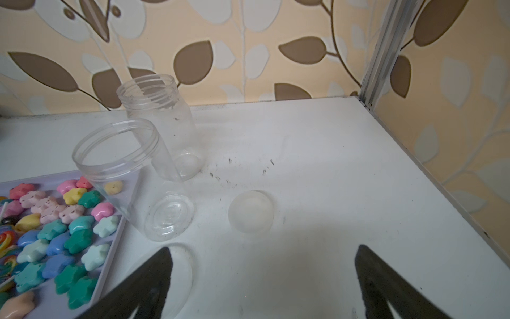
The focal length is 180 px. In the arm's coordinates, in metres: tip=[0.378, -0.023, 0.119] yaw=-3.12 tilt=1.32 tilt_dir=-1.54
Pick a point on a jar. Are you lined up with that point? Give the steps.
Jar: pixel (153, 101)
Where the gripper would land, going straight down: (265, 309)
Error right in the picture ≈ -0.130 m
Error up in the picture ≈ 0.163 m
Picture right, in the arm's axes = (cos(yaw), sin(yaw)) = (cos(-3.12), sin(-3.12)) = (-1.000, -0.022)
Picture up, in the arm's axes = (-sin(yaw), cos(yaw)) = (0.022, -1.000)
Move = error right · picture right + error up · picture up = -0.130 · (-1.000, -0.022) + 0.163 · (0.022, -1.000) = (0.134, -0.160) m
New position = tip + move = (0.378, -0.023) + (0.134, -0.160) = (0.512, -0.183) m
Length of the move = √(0.134² + (-0.160)²) = 0.209 m
Lined up (within 0.02 m)? 0.209 ≥ 0.02, so no
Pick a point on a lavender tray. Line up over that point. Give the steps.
Lavender tray: pixel (50, 302)
Where the gripper would land, going straight down: (265, 309)
Error right in the picture ≈ -0.210 m
Error up in the picture ≈ 0.006 m
Picture right, in the arm's axes = (cos(yaw), sin(yaw)) = (cos(-3.12), sin(-3.12)) = (-1.000, -0.022)
Picture up, in the arm's axes = (-sin(yaw), cos(yaw)) = (0.022, -1.000)
Move = error right · picture right + error up · picture up = -0.210 · (-1.000, -0.022) + 0.006 · (0.022, -1.000) = (0.210, -0.001) m
New position = tip + move = (0.378, -0.023) + (0.210, -0.001) = (0.588, -0.024) m
Length of the move = √(0.210² + (-0.001)²) = 0.210 m
Lined up before the move (within 0.02 m)? 0.210 ≥ 0.02, so no
